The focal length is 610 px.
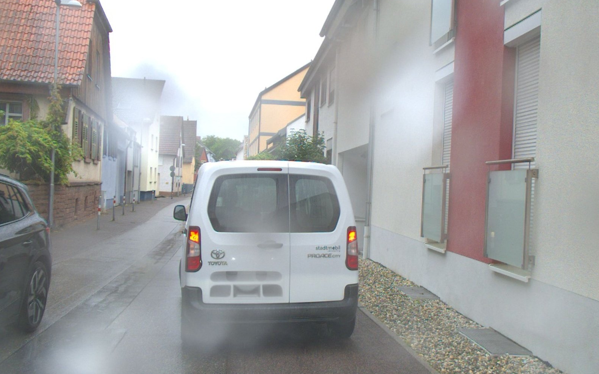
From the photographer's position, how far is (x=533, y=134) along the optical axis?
647 cm

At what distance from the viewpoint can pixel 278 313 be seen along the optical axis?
5.63m

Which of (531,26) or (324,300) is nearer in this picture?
(324,300)

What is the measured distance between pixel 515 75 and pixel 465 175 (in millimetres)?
1603

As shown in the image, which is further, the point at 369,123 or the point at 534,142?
the point at 369,123

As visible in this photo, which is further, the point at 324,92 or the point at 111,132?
the point at 111,132

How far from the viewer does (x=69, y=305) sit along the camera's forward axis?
7989 millimetres

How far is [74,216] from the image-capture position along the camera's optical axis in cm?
2051

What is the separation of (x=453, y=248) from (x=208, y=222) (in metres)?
4.05

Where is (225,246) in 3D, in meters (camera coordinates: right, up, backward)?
(-0.69, -0.52, -5.65)

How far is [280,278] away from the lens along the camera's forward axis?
5.72 metres

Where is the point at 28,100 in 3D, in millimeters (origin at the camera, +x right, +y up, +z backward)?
(-8281, 2512, -18690)

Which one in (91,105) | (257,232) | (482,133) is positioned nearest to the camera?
(257,232)

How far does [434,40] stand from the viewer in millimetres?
9447

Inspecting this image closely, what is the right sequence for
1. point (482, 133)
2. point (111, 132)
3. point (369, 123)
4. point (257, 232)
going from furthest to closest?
point (111, 132) → point (369, 123) → point (482, 133) → point (257, 232)

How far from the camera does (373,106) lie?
13.8 m

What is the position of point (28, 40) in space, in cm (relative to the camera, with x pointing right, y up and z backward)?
(-870, 448, -1962)

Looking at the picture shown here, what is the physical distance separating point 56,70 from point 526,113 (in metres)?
16.3

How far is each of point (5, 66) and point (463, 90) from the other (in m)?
15.7

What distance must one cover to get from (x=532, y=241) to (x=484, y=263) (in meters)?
1.43

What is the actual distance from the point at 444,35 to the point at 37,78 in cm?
1393

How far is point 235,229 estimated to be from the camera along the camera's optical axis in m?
5.71

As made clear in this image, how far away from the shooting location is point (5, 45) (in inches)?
764
